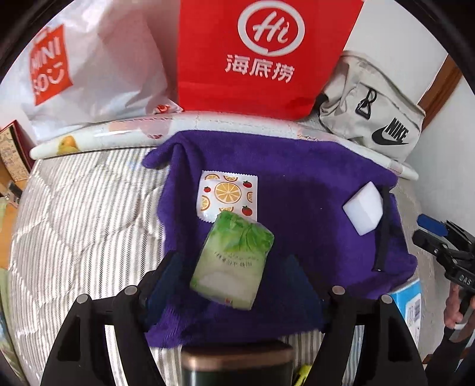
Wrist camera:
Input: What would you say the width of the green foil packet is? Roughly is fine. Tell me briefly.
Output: 5 cm or so.
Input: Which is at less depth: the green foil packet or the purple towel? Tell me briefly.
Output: The green foil packet is nearer the lens.
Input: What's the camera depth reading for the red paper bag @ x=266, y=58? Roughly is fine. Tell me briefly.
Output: I'd estimate 18 cm.
